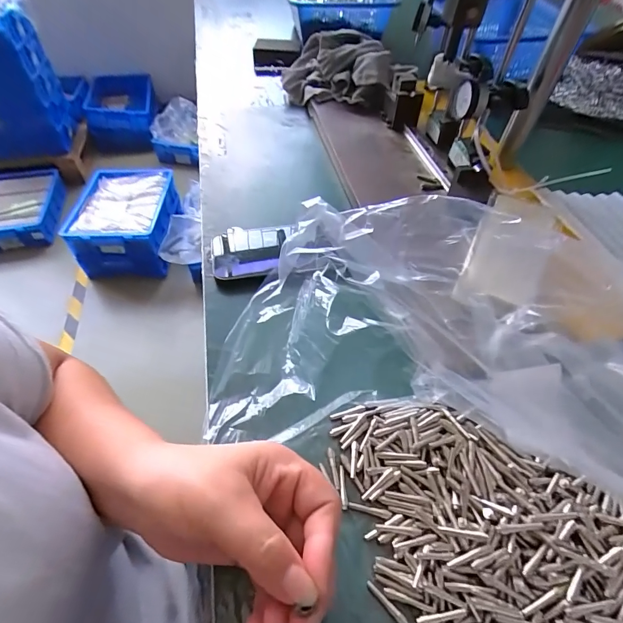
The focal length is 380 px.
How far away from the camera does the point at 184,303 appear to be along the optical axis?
1.47 m

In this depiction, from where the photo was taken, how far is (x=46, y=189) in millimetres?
1715

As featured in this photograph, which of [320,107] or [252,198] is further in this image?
[320,107]

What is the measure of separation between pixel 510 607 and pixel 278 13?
1.17m

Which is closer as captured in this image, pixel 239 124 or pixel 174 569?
pixel 174 569

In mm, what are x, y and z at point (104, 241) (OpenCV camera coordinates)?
(-715, -243, 1325)

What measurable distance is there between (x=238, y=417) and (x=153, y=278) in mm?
1298

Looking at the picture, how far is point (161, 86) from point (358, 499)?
254.4 centimetres

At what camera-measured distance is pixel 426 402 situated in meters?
0.31

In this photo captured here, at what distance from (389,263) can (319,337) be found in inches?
3.19

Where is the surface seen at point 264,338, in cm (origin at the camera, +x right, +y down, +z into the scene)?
(-4.1, 2.3, 33.3)

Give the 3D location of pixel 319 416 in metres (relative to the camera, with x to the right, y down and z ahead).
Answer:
(0.006, 0.083, 0.301)

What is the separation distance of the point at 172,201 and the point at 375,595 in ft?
5.25

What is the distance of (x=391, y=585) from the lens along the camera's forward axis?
237mm

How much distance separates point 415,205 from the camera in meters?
0.29

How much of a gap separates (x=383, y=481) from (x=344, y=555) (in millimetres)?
54

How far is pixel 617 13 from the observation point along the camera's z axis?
64.3 centimetres

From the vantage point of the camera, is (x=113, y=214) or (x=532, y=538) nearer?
(x=532, y=538)

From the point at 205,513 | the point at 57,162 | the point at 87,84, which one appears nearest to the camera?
the point at 205,513

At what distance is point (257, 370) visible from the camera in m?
0.32

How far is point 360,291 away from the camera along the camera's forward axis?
302 mm

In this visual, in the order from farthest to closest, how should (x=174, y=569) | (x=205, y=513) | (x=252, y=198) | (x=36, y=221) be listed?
(x=36, y=221), (x=252, y=198), (x=174, y=569), (x=205, y=513)

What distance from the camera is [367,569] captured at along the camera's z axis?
24.4cm
